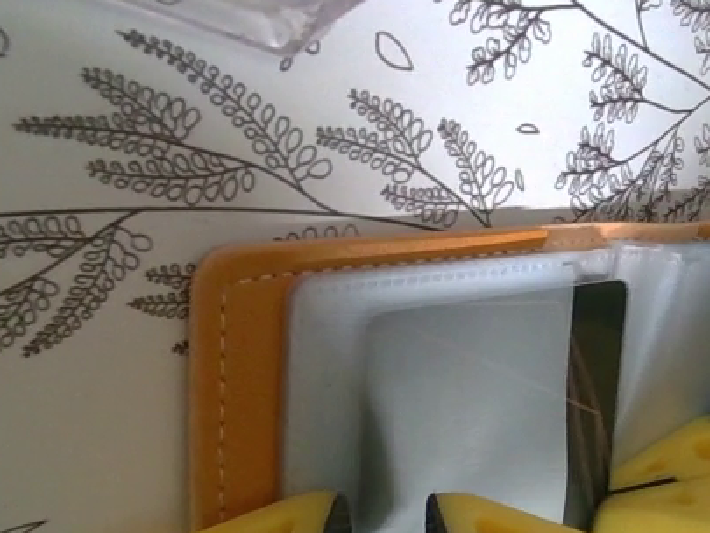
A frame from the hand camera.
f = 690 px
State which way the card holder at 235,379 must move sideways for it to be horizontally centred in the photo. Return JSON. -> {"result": "right"}
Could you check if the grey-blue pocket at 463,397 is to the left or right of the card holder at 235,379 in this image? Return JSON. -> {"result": "right"}
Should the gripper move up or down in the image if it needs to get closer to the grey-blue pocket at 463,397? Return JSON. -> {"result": "up"}
